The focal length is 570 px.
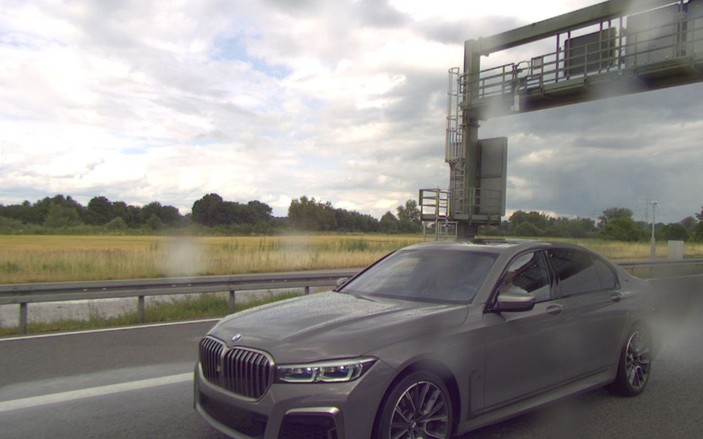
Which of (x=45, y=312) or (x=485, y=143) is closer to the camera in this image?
(x=45, y=312)

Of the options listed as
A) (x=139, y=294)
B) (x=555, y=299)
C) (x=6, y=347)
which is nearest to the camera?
(x=555, y=299)

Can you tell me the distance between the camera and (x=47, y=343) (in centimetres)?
756

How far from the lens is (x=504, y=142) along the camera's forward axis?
74.5 ft

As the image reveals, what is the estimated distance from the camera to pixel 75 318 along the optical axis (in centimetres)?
1064

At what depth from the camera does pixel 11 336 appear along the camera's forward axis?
8.02m

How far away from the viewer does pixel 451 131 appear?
22.5 m

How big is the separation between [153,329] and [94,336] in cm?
108

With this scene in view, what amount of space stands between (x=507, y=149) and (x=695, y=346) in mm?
15231

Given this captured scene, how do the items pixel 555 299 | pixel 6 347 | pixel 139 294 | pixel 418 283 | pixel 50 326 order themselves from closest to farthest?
pixel 555 299 < pixel 418 283 < pixel 6 347 < pixel 50 326 < pixel 139 294

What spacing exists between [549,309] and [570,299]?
37cm

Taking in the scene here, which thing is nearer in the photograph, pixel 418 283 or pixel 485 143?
pixel 418 283

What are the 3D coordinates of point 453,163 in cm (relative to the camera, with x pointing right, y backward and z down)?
(407, -2294, -215)

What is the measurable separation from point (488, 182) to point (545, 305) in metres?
19.1

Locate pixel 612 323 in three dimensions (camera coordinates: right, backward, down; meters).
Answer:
(2.35, -5.22, 0.91)

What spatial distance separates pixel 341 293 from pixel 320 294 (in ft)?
0.77

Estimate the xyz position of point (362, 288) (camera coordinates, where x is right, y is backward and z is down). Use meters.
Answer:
(0.11, -5.43, 0.64)

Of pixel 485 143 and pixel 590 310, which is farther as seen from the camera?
pixel 485 143

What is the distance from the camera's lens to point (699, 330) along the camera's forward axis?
9713mm

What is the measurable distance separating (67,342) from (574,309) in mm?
6600

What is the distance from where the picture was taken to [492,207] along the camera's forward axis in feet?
73.1

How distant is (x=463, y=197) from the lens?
23132 mm

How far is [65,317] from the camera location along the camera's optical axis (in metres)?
10.4
